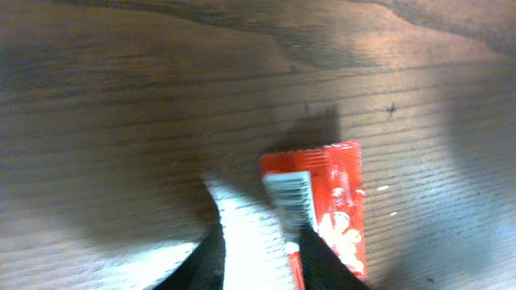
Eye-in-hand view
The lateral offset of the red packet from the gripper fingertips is 2 centimetres right.
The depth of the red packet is 9 centimetres.
